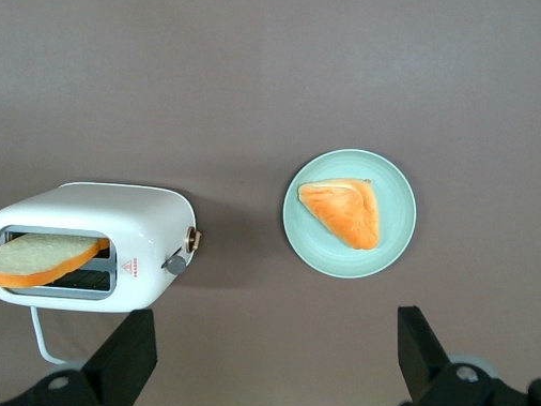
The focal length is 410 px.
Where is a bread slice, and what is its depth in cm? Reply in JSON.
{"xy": [40, 260], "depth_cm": 44.8}
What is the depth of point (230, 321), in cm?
66.7
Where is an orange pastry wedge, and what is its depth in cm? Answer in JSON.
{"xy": [343, 211], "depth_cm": 59.6}
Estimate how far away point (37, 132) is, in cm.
63.3
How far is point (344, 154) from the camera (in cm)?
62.0
